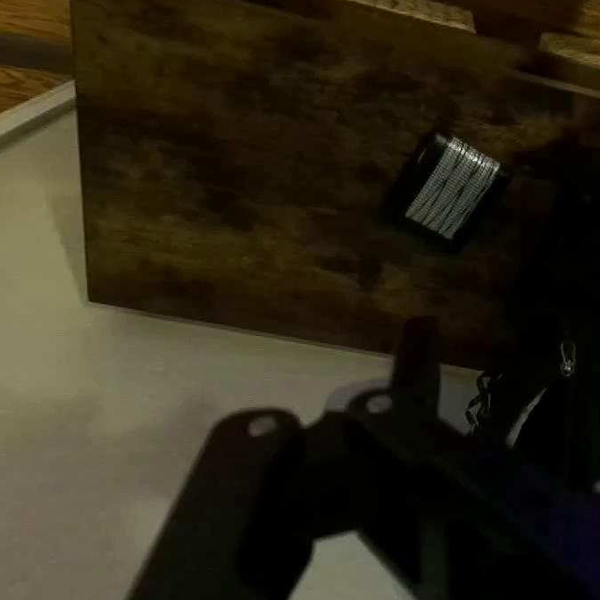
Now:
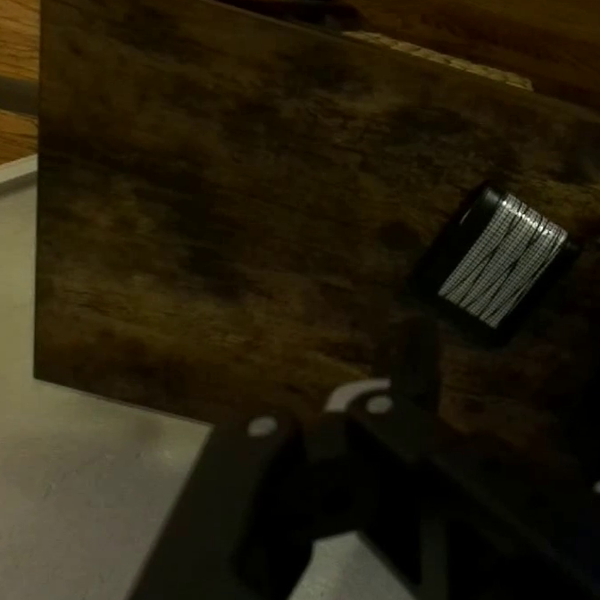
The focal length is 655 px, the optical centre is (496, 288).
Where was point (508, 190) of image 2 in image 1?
[453, 133]
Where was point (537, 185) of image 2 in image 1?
[475, 128]
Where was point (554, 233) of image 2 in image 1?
[490, 165]
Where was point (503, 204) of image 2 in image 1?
[449, 145]
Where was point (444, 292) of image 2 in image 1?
[409, 214]
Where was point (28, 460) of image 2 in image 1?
[99, 362]
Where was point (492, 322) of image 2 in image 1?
[448, 235]
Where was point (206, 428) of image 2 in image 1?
[230, 331]
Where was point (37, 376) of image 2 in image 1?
[90, 299]
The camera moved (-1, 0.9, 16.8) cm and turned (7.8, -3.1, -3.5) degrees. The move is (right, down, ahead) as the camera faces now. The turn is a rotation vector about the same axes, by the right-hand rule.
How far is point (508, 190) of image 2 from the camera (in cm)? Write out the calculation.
Match in image 1: (453, 133)
Lens distortion: small
Corrected for the turn = (453, 133) rotated by (-7.8, 3.1, 3.5) degrees = (496, 224)
Shift in y = 224 - 190 = 34 px
Pixels from centre = 224 - 288 = -64 px
Depth = (focal length * move down - pixels from centre * move ahead) / shift = (655 * 0.9 - (-64) * 16.8) / 34 = (589.5 - (-1075.2)) / 34 = 1664.7 / 34 = 49.0 cm
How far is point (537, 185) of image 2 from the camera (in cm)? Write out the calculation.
Match in image 1: (475, 128)
Lens distortion: small
Corrected for the turn = (475, 128) rotated by (-7.8, 3.1, 3.5) degrees = (517, 220)
Shift in y = 220 - 185 = 35 px
Pixels from centre = 220 - 288 = -68 px
Depth = (focal length * move down - pixels from centre * move ahead) / shift = (655 * 0.9 - (-68) * 16.8) / 35 = (589.5 - (-1142.4)) / 35 = 1731.9 / 35 = 49.5 cm
